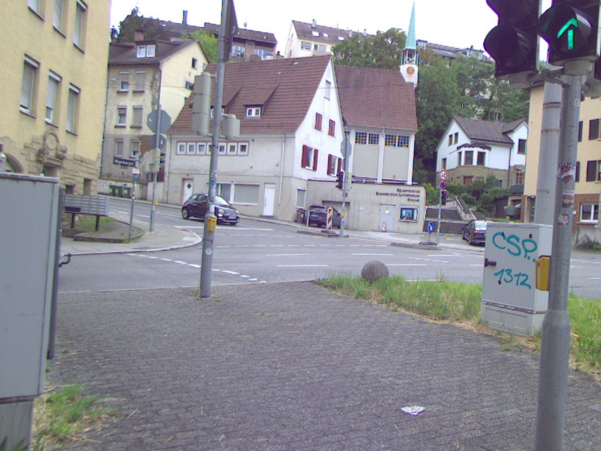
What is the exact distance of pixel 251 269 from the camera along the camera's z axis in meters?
11.1

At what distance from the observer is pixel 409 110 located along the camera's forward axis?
57386 millimetres

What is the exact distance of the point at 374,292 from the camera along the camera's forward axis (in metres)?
8.64

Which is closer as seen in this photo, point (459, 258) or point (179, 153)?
point (459, 258)

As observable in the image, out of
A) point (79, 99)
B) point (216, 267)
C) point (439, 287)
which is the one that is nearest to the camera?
point (439, 287)

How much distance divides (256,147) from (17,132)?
23693 mm

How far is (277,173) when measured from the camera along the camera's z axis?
131 feet

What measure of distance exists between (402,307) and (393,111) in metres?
52.0

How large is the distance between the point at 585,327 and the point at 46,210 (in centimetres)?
583

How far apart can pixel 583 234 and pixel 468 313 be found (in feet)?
99.3

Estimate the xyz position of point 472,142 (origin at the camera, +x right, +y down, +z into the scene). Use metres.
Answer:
(19.56, -9.07, 60.80)

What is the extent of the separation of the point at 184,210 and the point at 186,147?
598 inches

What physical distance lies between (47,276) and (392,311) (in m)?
5.25

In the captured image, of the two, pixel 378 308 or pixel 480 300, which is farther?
pixel 378 308

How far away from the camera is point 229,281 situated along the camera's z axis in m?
9.32

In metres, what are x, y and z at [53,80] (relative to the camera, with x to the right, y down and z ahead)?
(-9.04, -5.13, 20.53)

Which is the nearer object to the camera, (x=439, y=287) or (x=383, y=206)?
(x=439, y=287)

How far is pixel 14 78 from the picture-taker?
1745cm

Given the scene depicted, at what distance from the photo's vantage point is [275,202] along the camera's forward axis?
131ft

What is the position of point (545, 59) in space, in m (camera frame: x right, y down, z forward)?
(1.38, -0.90, 2.99)

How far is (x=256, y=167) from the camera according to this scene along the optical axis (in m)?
40.7

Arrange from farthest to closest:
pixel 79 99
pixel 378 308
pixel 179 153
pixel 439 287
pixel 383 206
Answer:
pixel 179 153
pixel 383 206
pixel 79 99
pixel 439 287
pixel 378 308

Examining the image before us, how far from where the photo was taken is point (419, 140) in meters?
75.1
